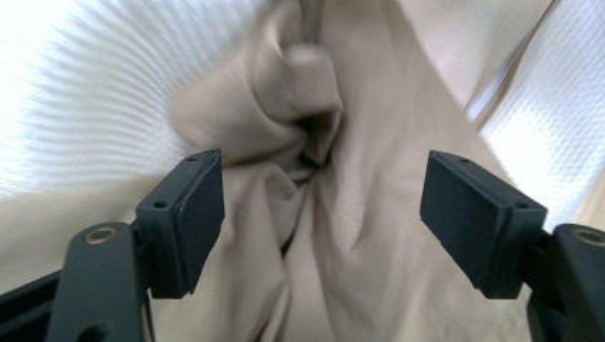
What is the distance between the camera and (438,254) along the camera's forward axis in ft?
0.517

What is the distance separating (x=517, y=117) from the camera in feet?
0.593

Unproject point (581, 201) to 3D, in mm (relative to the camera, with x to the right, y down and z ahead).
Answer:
(155, 17, 169)

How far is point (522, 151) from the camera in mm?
175

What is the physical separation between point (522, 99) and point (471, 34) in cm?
5.4

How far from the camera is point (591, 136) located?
0.177m

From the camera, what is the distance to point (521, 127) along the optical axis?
0.587 ft

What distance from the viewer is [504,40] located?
19.5cm

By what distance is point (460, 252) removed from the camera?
0.269 ft

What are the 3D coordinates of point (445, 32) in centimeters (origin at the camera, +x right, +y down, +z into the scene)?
(9.4, -9.0, 20.0)

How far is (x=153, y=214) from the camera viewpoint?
2.63 inches

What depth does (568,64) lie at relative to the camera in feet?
0.595

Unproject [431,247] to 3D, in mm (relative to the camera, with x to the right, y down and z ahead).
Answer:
(68, 40, 159)

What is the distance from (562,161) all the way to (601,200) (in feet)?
0.092
